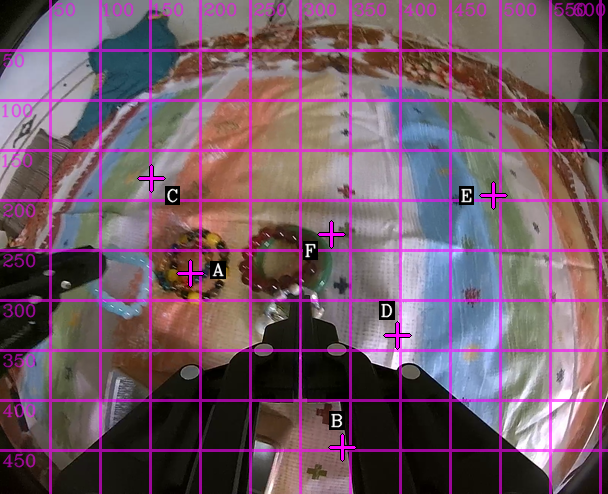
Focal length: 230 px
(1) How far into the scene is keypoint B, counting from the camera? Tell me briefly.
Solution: Around 0.136 m.
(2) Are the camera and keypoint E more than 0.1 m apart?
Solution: yes
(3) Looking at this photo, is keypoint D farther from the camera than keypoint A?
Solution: no
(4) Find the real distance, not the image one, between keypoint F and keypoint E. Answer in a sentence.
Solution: I get 0.262 m.
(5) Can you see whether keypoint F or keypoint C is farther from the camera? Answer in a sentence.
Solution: That would be keypoint C.
